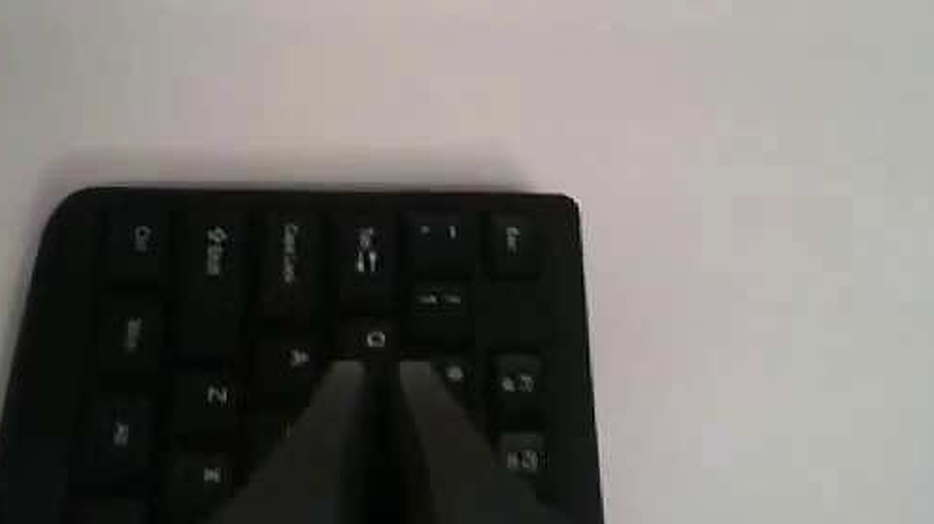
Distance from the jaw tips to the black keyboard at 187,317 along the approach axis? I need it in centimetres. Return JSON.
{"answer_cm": 10.3}

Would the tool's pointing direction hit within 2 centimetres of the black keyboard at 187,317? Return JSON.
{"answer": false}

